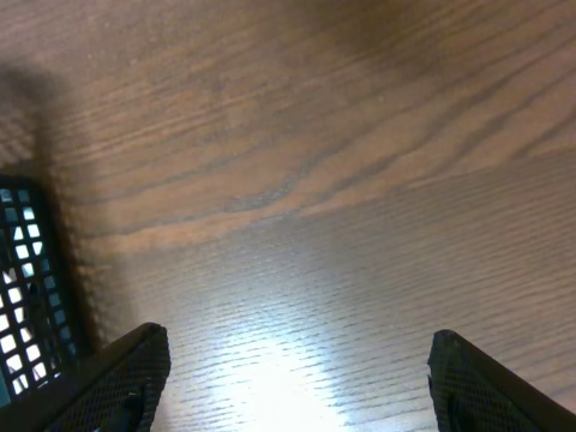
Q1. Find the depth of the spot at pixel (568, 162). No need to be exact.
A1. 24 centimeters

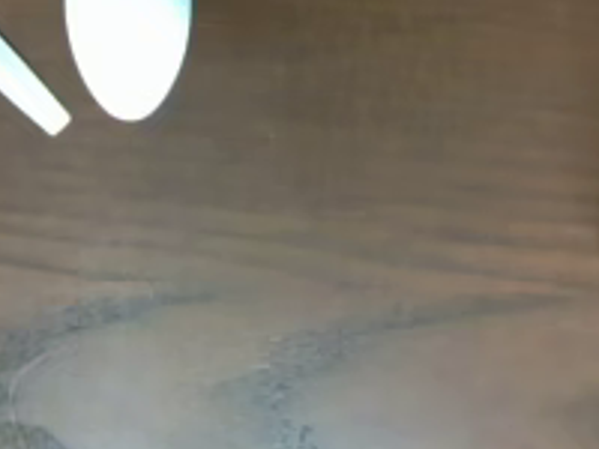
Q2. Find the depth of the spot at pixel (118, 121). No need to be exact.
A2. 29 centimeters

